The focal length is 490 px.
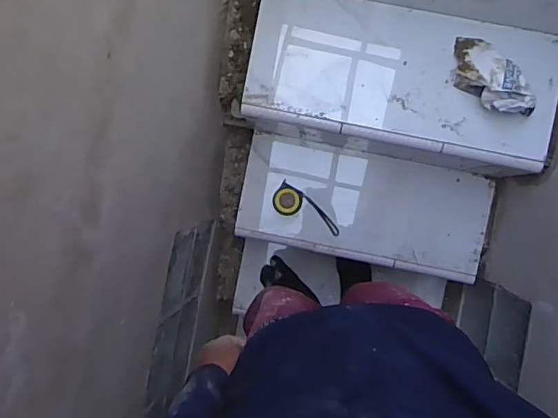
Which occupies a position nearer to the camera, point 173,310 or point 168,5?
point 168,5

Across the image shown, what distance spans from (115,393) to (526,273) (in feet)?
2.532

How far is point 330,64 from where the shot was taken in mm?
931

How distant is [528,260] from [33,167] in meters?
0.869

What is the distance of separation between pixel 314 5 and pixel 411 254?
0.598m

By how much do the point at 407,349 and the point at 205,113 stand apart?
68.7 cm

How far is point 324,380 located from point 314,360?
1.72 inches

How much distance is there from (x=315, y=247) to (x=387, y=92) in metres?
0.427

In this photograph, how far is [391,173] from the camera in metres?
1.146

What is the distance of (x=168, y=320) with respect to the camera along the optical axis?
3.450 feet

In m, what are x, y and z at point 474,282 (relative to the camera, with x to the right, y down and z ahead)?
(0.465, 0.176, 1.148)

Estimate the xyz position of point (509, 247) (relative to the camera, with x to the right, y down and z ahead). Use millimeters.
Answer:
(493, 82, 1028)

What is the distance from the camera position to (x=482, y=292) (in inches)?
43.96

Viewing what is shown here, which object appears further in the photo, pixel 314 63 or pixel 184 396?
pixel 314 63

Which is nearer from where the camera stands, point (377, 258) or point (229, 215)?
point (377, 258)

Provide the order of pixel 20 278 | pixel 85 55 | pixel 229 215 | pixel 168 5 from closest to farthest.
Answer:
pixel 20 278
pixel 85 55
pixel 168 5
pixel 229 215

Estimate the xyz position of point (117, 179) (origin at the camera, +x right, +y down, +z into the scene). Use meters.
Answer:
(-0.194, -0.036, 0.604)

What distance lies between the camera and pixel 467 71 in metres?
0.876

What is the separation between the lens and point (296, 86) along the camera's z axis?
0.940 m

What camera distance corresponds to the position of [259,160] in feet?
3.896

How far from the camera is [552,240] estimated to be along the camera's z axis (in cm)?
85.7

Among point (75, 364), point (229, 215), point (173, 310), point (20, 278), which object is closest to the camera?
point (20, 278)

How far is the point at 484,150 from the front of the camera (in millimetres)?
912
